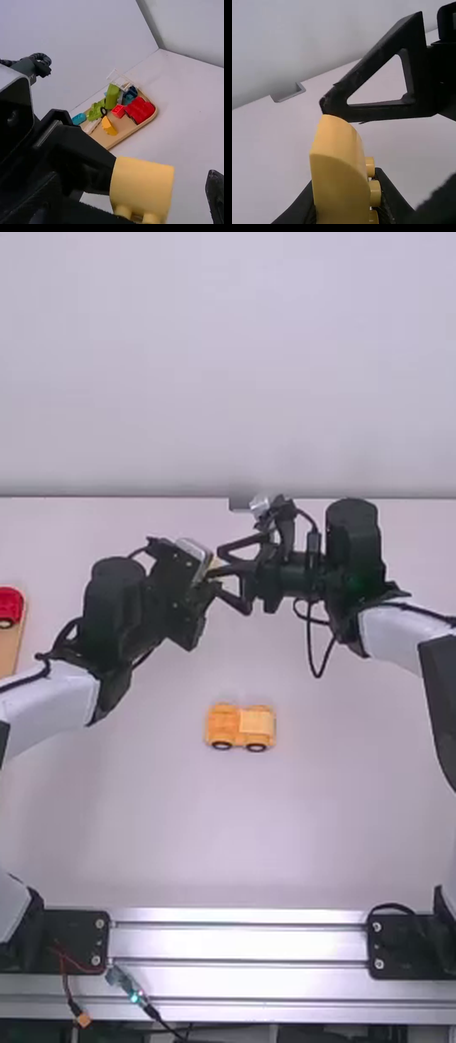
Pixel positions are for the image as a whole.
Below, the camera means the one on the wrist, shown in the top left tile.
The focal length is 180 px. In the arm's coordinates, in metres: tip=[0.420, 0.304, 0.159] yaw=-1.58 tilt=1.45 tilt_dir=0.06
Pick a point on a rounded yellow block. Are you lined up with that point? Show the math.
Rounded yellow block: pixel (142, 184)
Spot straight below the gripper: (134, 183)
Offset right in the image ≈ 0.003 m
Offset up in the image ≈ -0.001 m
Image right, in the arm's axes = (cos(yaw), sin(yaw)) = (cos(-1.58), sin(-1.58)) = (-0.009, -1.000)
Image up, in the arm's axes = (-sin(yaw), cos(yaw)) = (1.000, -0.009)
Move = offset right × image right + offset up × image up = 0.003 × (-0.009, -1.000) + (-0.001) × (1.000, -0.009) = (-0.001, -0.003) m
Goal = tip + move = (0.420, 0.304) + (-0.001, -0.003) = (0.419, 0.301) m
Distance to move = √((-0.001)² + (-0.003)²) = 0.003 m
Lined up (within 0.02 m)? 0.003 < 0.02, so yes
